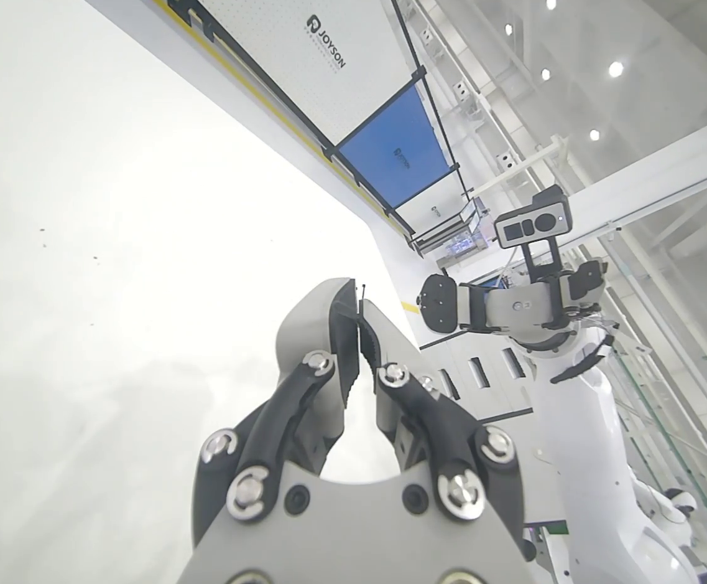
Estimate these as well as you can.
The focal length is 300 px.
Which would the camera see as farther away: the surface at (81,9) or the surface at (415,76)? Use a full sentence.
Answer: Of the surface at (81,9) and the surface at (415,76), the more distant from the viewpoint is the surface at (415,76).
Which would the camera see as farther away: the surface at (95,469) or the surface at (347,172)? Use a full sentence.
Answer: Of the surface at (95,469) and the surface at (347,172), the more distant from the viewpoint is the surface at (347,172).
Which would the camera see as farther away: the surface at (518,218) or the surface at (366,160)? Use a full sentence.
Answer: Of the surface at (518,218) and the surface at (366,160), the more distant from the viewpoint is the surface at (366,160).
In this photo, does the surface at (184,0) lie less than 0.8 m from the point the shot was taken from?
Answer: no
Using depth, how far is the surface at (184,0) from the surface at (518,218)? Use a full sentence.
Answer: The vector from the surface at (184,0) to the surface at (518,218) has a length of 2.02 m.
